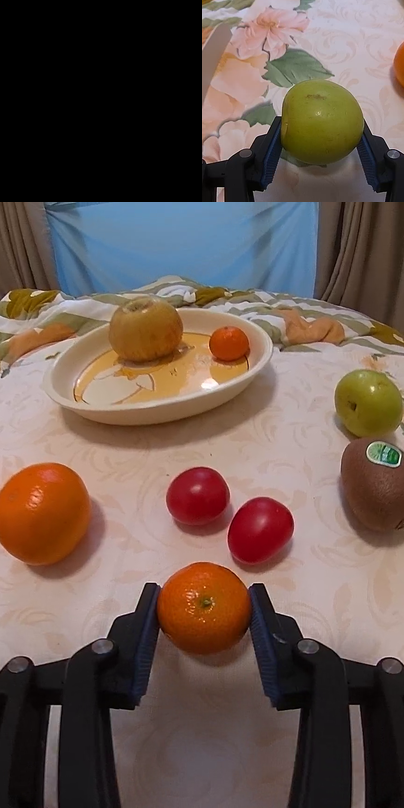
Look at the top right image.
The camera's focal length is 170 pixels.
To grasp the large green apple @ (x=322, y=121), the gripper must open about 0.05 meters.
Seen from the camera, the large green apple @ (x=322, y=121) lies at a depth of 0.08 meters.
